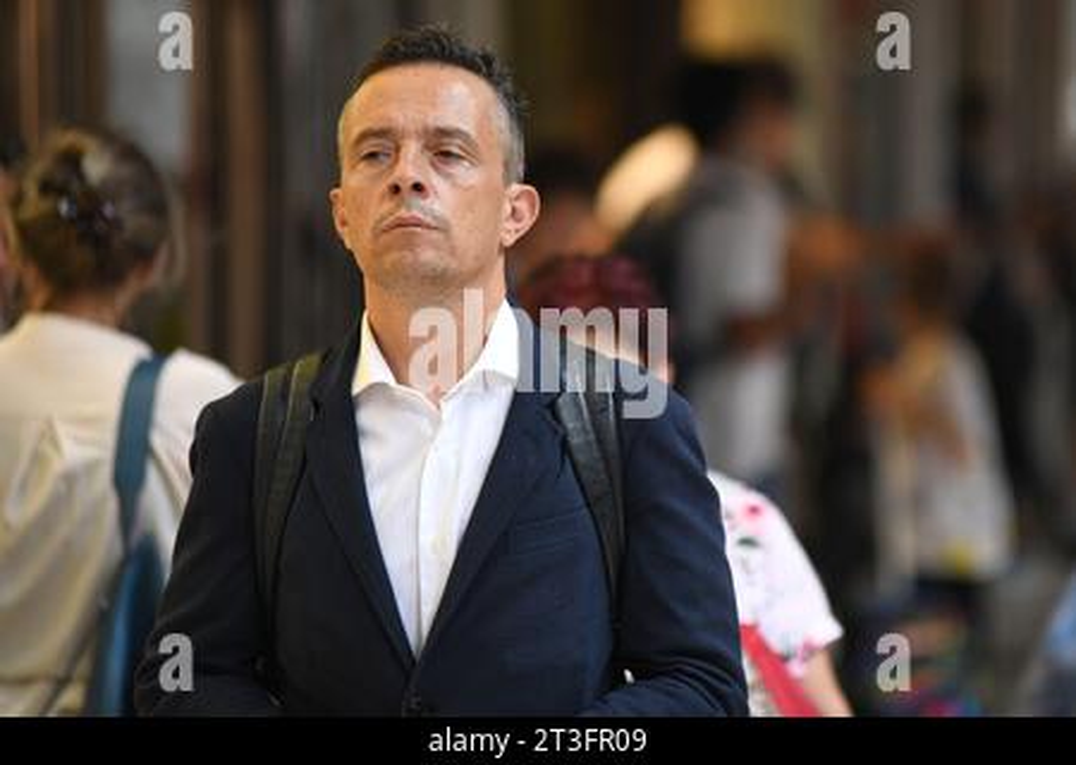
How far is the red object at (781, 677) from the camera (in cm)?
758.8
